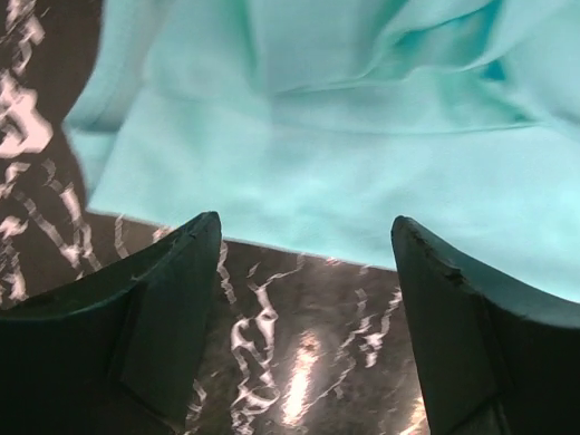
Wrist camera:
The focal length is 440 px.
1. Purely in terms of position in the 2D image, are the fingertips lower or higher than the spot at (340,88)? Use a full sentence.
In the 2D image, the fingertips appear lower than the spot at (340,88).
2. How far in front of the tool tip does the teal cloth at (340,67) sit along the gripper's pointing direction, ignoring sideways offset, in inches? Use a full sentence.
Moving straight along its axis, the tool tip reaches the level of the teal cloth at (340,67) after 3.2 inches.
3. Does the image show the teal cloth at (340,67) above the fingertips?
Yes.
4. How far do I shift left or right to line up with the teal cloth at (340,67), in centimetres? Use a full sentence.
The lateral shift required before the jaws line up with the teal cloth at (340,67) is 1.4 centimetres to the right.
